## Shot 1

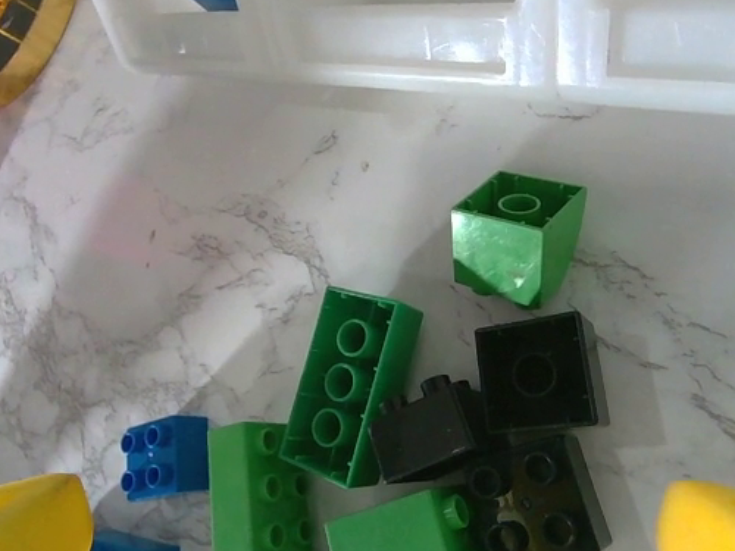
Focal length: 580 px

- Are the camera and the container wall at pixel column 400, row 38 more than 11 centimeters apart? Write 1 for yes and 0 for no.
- 1
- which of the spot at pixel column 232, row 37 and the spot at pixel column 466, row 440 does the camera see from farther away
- The spot at pixel column 232, row 37.
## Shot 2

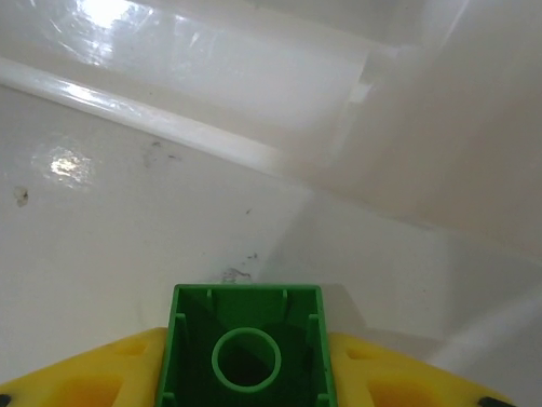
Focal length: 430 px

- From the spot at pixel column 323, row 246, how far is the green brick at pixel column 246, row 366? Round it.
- 3 centimeters.
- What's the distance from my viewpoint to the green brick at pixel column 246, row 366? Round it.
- 9 centimeters.
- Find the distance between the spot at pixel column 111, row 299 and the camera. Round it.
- 10 centimeters.
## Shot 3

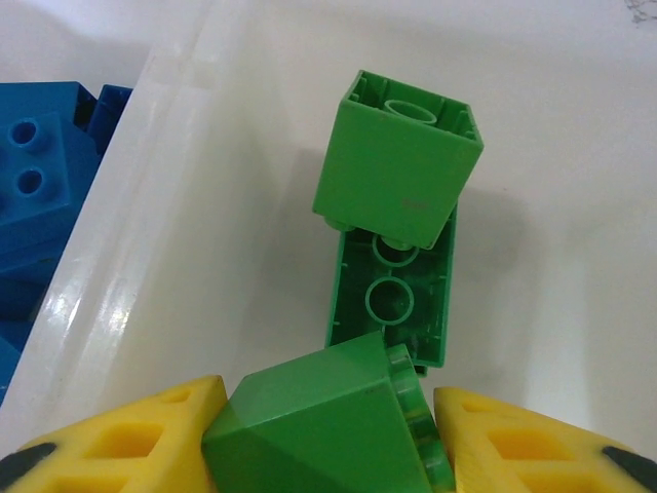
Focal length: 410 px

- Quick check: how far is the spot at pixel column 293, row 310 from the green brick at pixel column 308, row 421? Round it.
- 9 centimeters.
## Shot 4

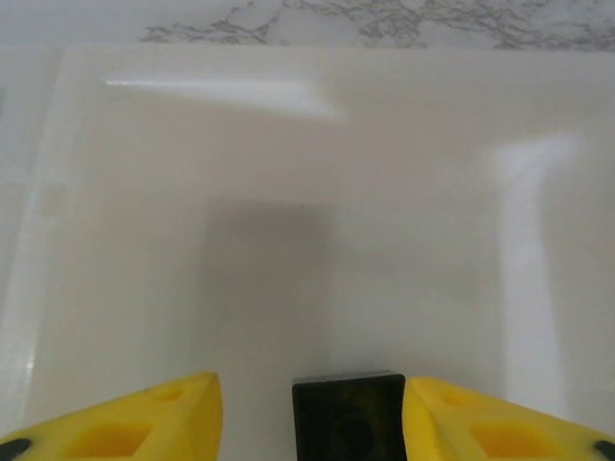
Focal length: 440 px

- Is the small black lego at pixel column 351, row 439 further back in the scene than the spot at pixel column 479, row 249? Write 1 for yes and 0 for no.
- 0
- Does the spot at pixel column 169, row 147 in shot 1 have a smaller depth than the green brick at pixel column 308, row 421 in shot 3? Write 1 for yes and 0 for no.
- 0
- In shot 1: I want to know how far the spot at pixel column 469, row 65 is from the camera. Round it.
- 19 centimeters.
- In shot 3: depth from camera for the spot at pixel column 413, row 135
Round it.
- 8 centimeters.
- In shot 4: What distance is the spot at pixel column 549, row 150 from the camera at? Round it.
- 9 centimeters.
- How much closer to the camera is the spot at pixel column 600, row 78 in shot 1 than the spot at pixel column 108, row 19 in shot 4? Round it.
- 3 centimeters.
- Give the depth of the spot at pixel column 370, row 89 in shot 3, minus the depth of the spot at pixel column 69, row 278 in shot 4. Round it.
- 2 centimeters.
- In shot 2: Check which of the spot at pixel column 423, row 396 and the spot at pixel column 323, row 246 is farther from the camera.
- The spot at pixel column 323, row 246.
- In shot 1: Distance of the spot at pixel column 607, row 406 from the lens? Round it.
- 17 centimeters.
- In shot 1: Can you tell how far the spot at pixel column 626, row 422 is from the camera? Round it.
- 17 centimeters.
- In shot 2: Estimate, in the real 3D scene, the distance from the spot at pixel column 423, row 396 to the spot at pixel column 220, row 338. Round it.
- 4 centimeters.
